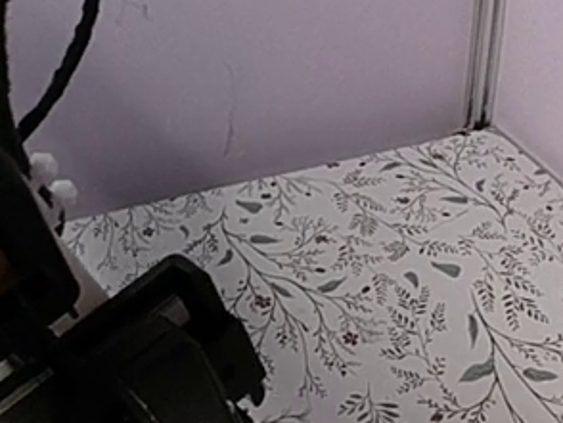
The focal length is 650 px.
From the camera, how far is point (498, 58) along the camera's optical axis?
0.830 m

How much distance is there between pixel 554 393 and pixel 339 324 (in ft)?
0.646

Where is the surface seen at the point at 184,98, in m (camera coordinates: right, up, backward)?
(-0.111, 0.130, -0.739)

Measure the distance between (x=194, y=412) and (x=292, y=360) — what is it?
1.325 ft

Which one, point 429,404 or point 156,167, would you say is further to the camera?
point 156,167

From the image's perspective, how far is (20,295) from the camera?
0.118 metres

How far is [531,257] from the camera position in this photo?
2.075ft

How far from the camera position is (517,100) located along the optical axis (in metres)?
0.814

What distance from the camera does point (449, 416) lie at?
486 millimetres

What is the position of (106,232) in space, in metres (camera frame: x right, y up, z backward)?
(-0.188, -0.023, -0.686)

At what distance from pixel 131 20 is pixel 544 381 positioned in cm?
53.9

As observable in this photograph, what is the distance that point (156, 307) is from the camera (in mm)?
176

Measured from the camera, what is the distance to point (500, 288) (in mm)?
600

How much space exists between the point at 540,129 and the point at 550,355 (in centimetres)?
35.7

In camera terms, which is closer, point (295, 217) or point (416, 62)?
point (295, 217)

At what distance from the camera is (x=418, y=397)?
1.647 feet

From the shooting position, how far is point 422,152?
79.7cm

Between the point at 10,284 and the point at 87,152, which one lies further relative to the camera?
the point at 87,152

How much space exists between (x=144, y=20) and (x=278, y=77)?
0.178 metres

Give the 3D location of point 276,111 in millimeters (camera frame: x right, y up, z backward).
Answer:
(-5, 121, -793)

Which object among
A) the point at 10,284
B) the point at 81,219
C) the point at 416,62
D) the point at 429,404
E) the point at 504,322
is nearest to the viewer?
the point at 10,284

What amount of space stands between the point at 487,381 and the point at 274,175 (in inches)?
14.07

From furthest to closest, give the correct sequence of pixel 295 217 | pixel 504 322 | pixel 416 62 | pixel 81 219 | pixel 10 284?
pixel 416 62, pixel 81 219, pixel 295 217, pixel 504 322, pixel 10 284
